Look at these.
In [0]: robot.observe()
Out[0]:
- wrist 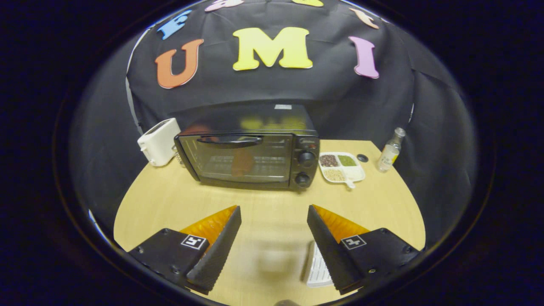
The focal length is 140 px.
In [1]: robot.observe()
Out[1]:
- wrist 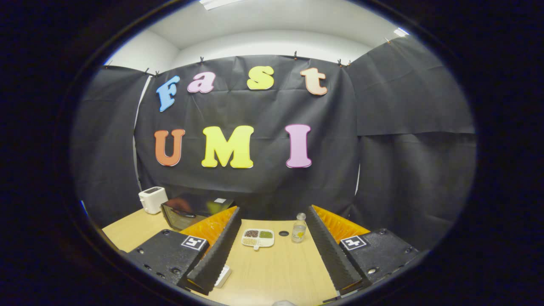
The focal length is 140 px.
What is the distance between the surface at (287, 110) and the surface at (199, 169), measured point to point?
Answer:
0.740 meters
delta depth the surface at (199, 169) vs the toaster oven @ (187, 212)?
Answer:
0.381 meters
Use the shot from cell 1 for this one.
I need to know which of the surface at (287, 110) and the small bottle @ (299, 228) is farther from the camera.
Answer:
the surface at (287, 110)
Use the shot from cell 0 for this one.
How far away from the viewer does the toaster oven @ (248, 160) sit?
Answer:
0.307 meters
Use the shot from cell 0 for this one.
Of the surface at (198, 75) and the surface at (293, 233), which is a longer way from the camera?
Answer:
the surface at (198, 75)
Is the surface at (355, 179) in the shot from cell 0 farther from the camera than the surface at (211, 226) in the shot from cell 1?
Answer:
yes
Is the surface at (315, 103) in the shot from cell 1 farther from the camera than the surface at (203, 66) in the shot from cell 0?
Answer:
yes
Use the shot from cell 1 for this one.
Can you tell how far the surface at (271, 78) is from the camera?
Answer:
0.816 meters
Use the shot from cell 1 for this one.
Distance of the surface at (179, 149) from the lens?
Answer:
0.800 meters
